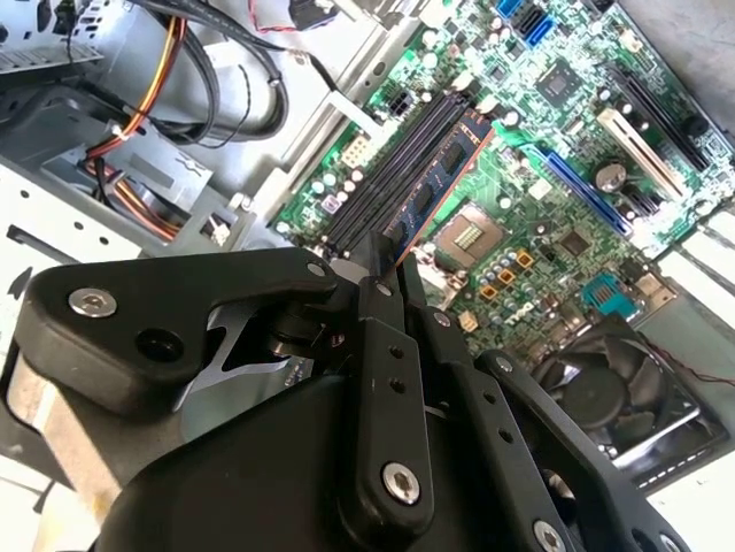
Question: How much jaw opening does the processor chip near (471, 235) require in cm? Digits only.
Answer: 3.9

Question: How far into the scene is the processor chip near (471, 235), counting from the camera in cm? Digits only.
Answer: 33.6

